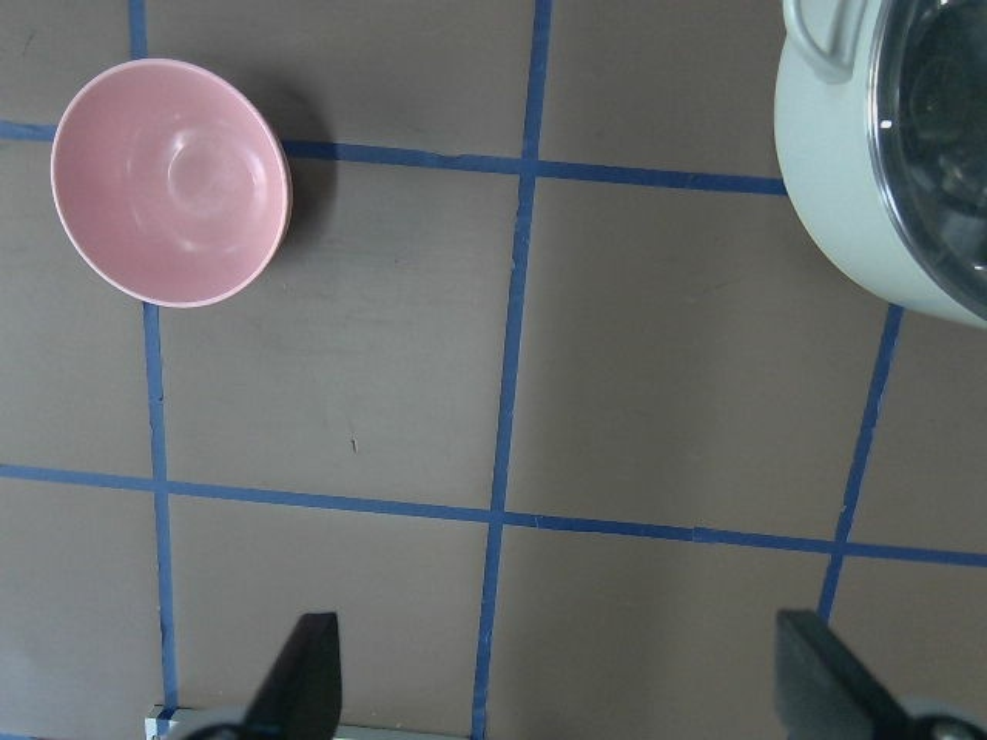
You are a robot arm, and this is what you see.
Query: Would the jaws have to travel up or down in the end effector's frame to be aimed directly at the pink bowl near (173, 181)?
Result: up
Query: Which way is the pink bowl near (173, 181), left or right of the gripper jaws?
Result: left
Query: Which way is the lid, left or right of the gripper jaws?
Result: right
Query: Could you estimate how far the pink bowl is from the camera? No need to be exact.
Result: 0.44 m
